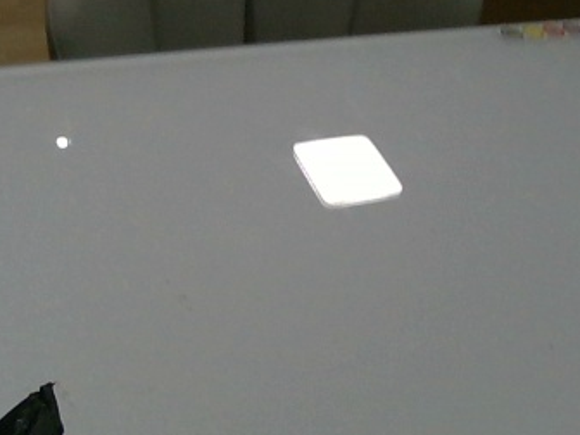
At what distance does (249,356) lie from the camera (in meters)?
0.38

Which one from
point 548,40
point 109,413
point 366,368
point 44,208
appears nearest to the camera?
point 109,413

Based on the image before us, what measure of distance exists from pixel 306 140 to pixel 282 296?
168 millimetres

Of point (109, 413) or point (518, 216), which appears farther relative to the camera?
point (518, 216)

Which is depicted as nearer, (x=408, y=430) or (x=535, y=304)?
(x=408, y=430)

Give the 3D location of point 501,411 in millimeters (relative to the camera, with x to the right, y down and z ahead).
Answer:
(116, 107, 380)

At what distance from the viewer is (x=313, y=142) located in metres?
0.55

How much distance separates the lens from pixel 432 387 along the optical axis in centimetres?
38.5

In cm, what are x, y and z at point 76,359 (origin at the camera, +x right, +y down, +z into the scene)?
(-11.4, 7.6, 36.2)

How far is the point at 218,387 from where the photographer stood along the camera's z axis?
0.36 meters

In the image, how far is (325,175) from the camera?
0.52m

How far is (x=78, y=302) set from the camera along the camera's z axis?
1.282 feet

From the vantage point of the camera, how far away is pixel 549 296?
1.504 feet

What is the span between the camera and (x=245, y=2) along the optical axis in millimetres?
793

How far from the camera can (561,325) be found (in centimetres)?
44.0

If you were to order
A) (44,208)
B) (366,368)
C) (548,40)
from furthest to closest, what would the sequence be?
(548,40)
(44,208)
(366,368)

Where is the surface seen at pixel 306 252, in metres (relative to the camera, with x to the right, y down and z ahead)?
(0.010, 0.023, 0.452)

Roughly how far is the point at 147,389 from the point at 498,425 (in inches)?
7.42

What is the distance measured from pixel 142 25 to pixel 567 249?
0.46 metres

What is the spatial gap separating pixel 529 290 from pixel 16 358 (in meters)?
0.32

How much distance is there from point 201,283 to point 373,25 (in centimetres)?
51.0

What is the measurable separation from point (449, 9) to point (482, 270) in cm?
43.8

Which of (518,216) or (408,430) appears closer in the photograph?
(408,430)
